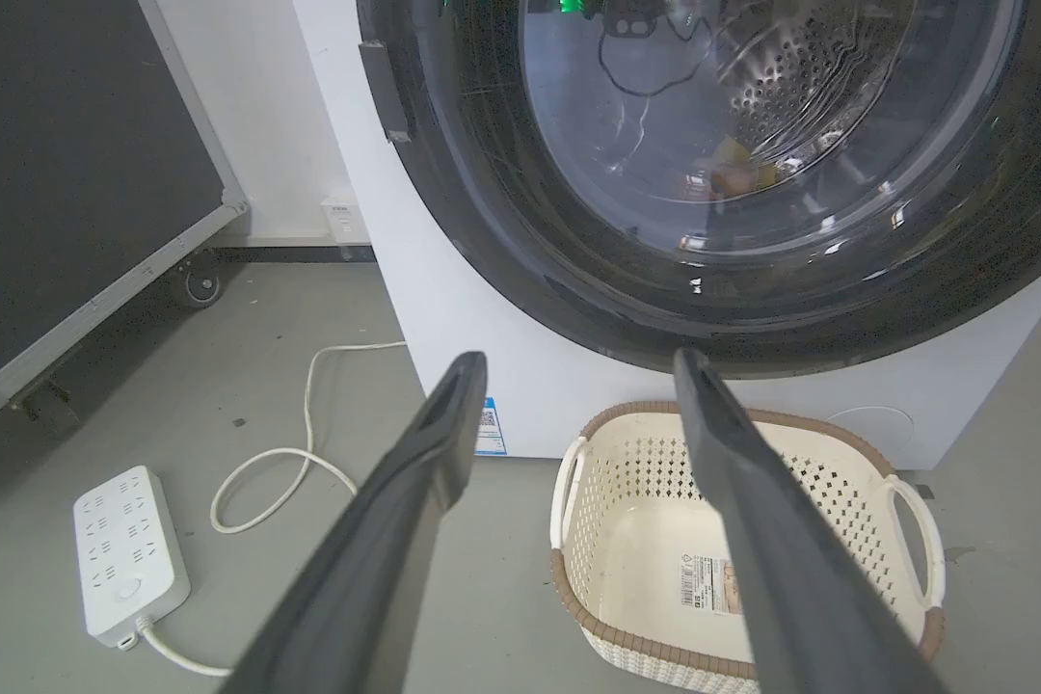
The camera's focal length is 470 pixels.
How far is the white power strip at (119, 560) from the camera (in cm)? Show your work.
Physical size ≈ 11.7 cm
Opposite edges: (79, 572), (176, 545)
Size in the image = √((176 - 79)² + (572 - 545)²) = 101 px
Depth = focal length × physical size / size in the image = 470 × 11.7 / 101 = 54.4 cm
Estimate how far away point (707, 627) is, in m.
0.468
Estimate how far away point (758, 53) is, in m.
0.326
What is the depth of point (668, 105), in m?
0.354
